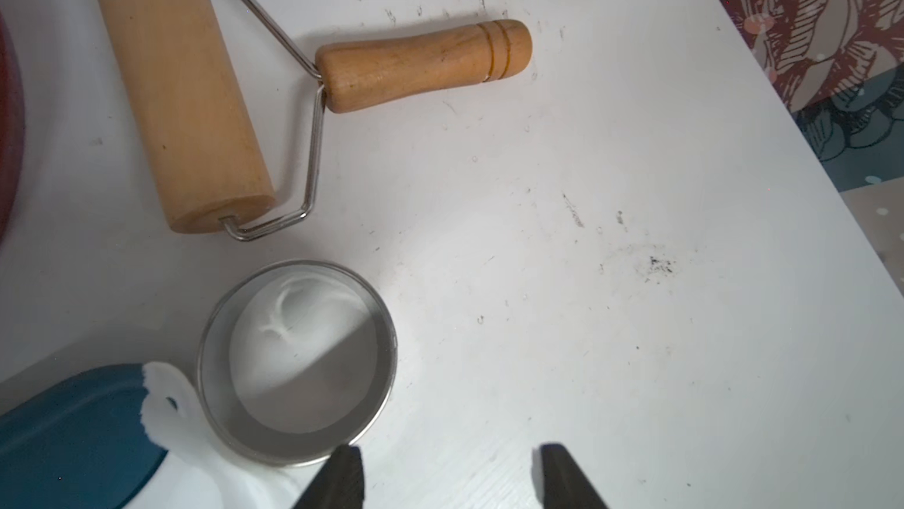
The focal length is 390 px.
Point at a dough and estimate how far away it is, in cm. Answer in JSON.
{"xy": [167, 501], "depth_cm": 14.7}
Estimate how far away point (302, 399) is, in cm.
17.3
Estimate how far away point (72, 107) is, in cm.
16.9
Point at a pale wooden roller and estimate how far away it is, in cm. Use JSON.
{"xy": [185, 93], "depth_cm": 14.7}
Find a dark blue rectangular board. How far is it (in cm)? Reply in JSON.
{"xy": [21, 471], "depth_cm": 14.1}
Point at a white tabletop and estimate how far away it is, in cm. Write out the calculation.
Pixel: (630, 166)
Edges: (4, 244), (870, 244)
Apparent size = 870 - 4 = 866 px
True size: about 53.0 cm
Distance from the camera = focal length * true size / apparent size = 390 * 53.0 / 866 = 23.9 cm
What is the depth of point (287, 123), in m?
0.19
